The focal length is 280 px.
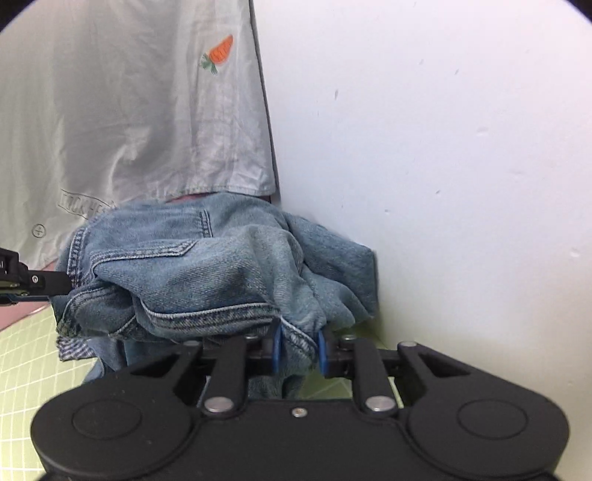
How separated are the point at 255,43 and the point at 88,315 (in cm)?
32.1

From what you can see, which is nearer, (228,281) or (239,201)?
(228,281)

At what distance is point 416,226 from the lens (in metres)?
0.149

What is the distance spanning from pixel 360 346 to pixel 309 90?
20.3cm

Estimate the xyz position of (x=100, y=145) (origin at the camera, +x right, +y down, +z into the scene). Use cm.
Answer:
(-29.7, -16.1, 30.1)

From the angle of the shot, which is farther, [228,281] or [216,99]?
[216,99]

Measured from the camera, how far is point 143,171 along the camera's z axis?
14.06 inches

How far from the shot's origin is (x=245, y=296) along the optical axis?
13.4 centimetres

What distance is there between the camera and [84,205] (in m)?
0.333

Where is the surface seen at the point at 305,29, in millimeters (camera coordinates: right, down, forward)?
(3, -180, 165)

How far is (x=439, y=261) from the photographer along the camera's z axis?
5.50 inches

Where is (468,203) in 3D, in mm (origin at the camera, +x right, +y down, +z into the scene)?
(76, -24, 108)

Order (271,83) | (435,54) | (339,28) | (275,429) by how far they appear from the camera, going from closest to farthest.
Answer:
(275,429) → (435,54) → (339,28) → (271,83)

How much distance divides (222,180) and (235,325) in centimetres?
30.7

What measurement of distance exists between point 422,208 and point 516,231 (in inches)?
2.30

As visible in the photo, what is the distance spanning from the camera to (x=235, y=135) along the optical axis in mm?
335

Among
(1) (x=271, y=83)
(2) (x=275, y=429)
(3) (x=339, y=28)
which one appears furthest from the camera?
(1) (x=271, y=83)

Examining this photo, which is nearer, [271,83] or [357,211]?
[357,211]

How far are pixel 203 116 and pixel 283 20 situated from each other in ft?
0.630

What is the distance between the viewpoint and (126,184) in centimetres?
35.4

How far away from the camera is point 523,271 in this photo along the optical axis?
88 millimetres

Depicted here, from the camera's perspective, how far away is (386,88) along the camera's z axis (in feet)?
0.413

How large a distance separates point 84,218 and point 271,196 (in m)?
0.315
